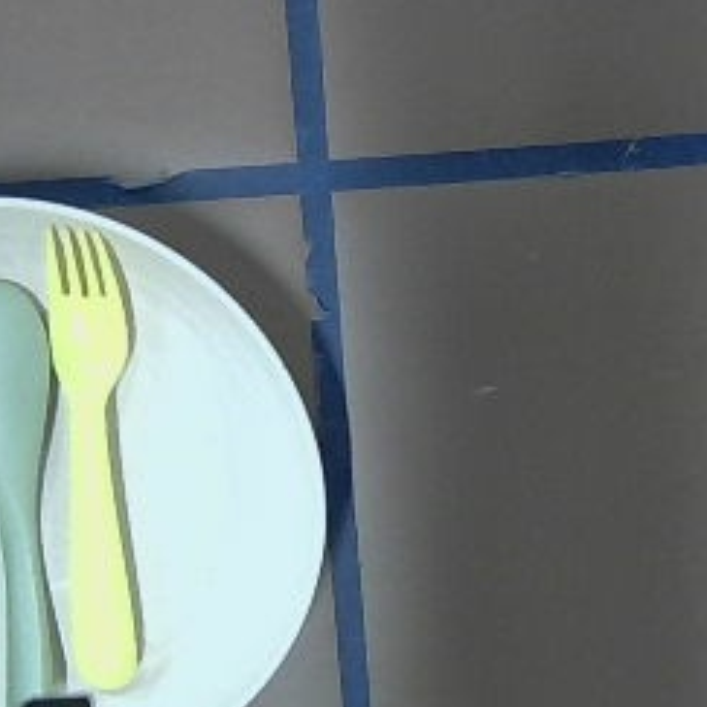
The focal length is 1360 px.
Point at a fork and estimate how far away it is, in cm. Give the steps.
Position in the image: (85, 301)
Opposite edges: (84, 232), (113, 688)
Size in the image = sqrt((113 - 84)^2 + (688 - 232)^2) = 457 px
Actual size: about 15.5 cm
Distance = focal length * actual size / size in the image = 1360 * 15.5 / 457 = 46.1 cm
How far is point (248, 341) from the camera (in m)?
0.428
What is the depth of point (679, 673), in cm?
47.2
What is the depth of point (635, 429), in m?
0.449
